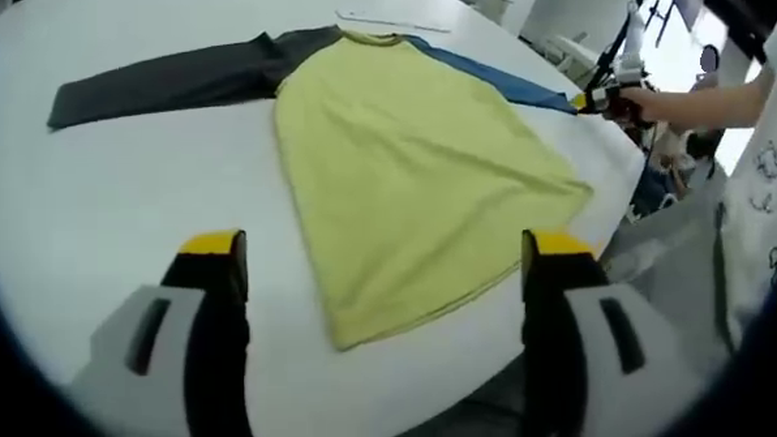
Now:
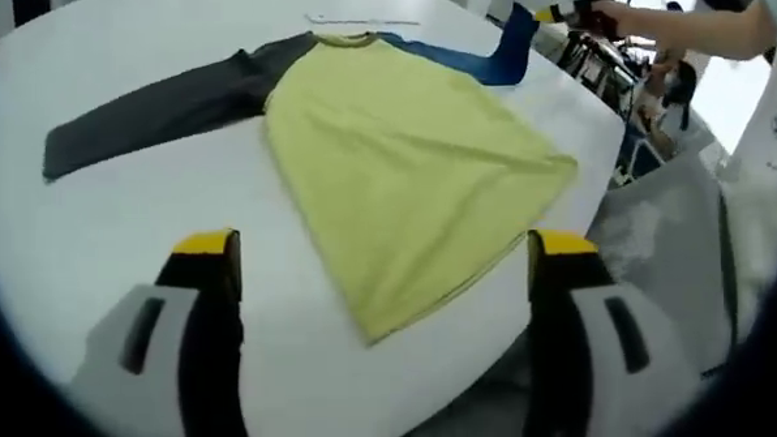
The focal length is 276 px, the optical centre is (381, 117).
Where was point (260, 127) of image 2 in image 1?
[270, 110]
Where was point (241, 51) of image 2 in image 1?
[264, 34]
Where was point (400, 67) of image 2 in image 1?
[424, 71]
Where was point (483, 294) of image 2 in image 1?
[476, 315]
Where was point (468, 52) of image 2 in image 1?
[495, 67]
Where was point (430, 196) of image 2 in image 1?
[437, 204]
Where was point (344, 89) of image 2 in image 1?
[364, 85]
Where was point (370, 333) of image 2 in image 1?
[342, 339]
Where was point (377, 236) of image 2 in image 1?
[373, 237]
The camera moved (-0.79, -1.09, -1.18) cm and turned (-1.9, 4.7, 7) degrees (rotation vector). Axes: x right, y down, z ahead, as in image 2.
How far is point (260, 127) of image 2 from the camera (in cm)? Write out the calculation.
Match in image 1: (270, 110)
Lens distortion: too large to triangulate
Estimated depth ≈ 27.1 cm
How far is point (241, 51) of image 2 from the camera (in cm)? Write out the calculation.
Match in image 1: (264, 34)
Lens distortion: too large to triangulate
Estimated depth ≈ 36.2 cm
